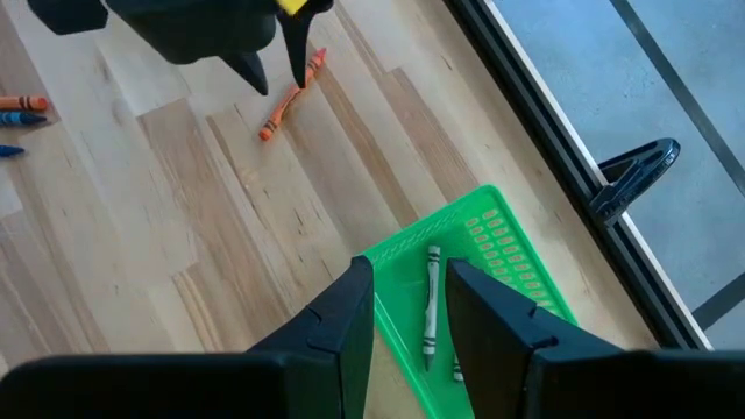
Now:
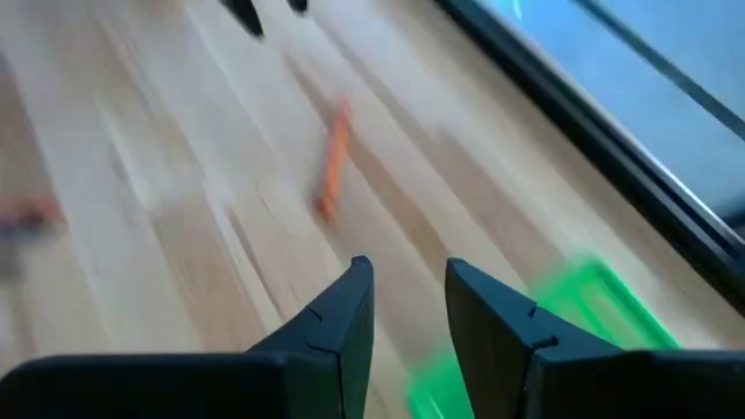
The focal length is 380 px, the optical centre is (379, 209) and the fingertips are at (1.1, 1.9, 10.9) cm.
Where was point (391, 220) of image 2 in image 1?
[347, 138]
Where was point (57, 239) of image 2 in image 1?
[53, 133]
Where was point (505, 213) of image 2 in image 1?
[441, 147]
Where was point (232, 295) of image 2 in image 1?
[214, 189]
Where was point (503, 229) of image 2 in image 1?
[438, 162]
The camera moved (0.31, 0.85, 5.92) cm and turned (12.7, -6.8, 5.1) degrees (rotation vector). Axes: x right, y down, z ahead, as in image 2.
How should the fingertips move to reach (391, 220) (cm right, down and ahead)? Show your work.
Same point in image 1: (347, 138)
Lens distortion: small
With the camera's turn undone = (347, 138) rotated by (-12.7, 6.8, -5.1) degrees = (390, 224)
Disparity in y = 224 - 220 = 4 px, too small to triangulate
Depth by eye ≈ 24.5 cm
Right of the camera = (x - centre x) * depth / focal length = (391 - 379) * 24.5 / 380 = 0.8 cm
Down from the camera = (y - centre y) * depth / focal length = (220 - 209) * 24.5 / 380 = 0.7 cm
From the fingertips = (right, down, depth) - fingertips = (0.8, 0.7, 24.5) - (1.1, 1.9, 10.9) = (-0.3, -1.2, 13.6) cm
Between the fingers? no
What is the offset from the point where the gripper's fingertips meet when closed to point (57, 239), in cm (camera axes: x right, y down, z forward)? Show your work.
Same point in image 1: (53, 133)
Lens distortion: small
With the camera's turn undone = (53, 133) rotated by (-12.7, 6.8, -5.1) degrees = (126, 245)
Disparity in x = 126 - 57 = 69 px
Pixels from centre = 126 - 379 = -253 px
Depth = (focal length * move right - pixels from centre * move ahead) / disparity = (380 * 0.31 - (-253) * 5.92) / 69 = (117.8 - (-1497.76)) / 69 = 1615.56 / 69 = 23.4 cm
Right of the camera ≈ -20.1 cm
Down from the camera ≈ 1.9 cm
From the fingertips = (right, down, depth) - fingertips = (-20.1, 1.9, 23.4) - (1.1, 1.9, 10.9) = (-21.2, 0.0, 12.5) cm
Between the fingers? no
